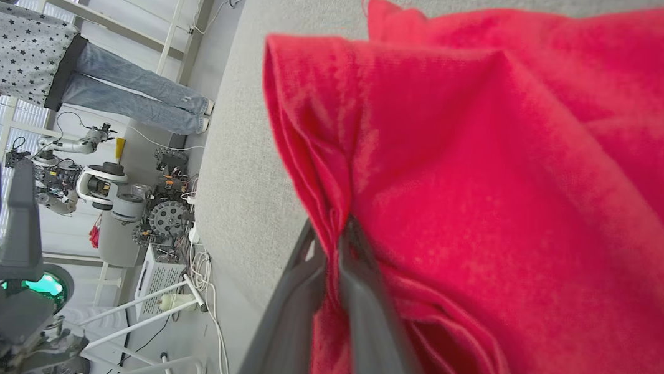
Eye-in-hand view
Point (256, 171) and point (138, 91): which is further from the camera? Answer in JSON. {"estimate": "point (138, 91)"}
i need the depth for point (88, 25)
In centimetres, please. Answer in JSON. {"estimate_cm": 218.5}
Give me the range from the camera to point (167, 147). In centimetres, please. Answer in JSON. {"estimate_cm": 176.6}
what is the distance from camera to point (220, 197) minus the distance to point (253, 112)
In centimetres, please. Answer in JSON. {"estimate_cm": 5.0}
Along the viewing direction, how far away is point (263, 178)? In centimetres, please. Answer in JSON. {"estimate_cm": 28.5}
Between point (256, 171) and point (263, 178), how far is it? In centimetres, please. Answer in JSON. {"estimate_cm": 2.2}
